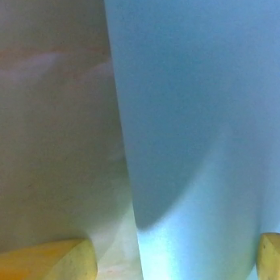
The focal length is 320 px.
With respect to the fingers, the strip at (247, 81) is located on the right.
